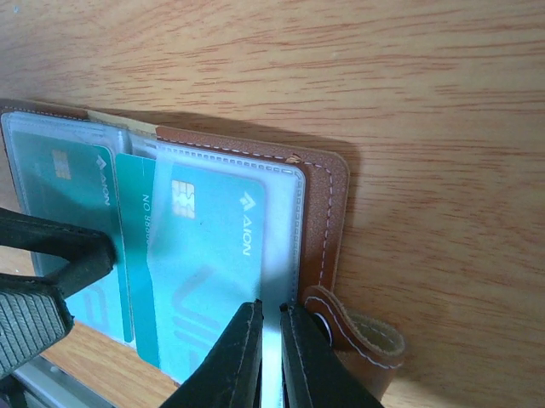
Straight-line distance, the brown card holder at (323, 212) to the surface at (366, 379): 0.042 m.
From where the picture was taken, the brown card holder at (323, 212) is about 0.081 m away.
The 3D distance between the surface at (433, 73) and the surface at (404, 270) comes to 0.044 m.
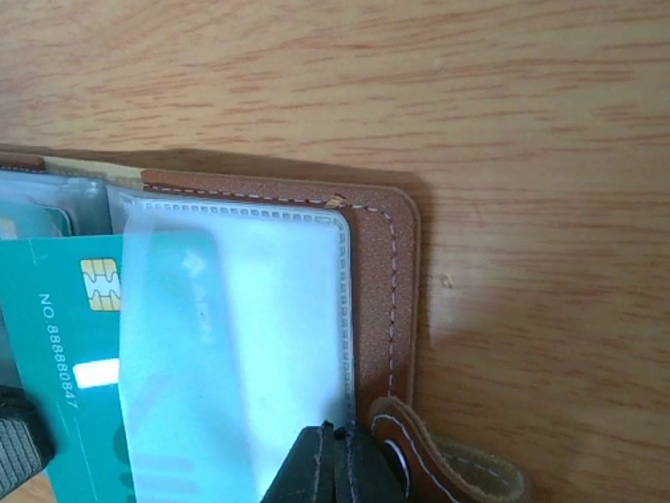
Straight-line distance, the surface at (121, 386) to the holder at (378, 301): 0.062 m.
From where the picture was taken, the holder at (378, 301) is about 0.084 m away.
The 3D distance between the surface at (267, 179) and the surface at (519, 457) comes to 0.061 m.
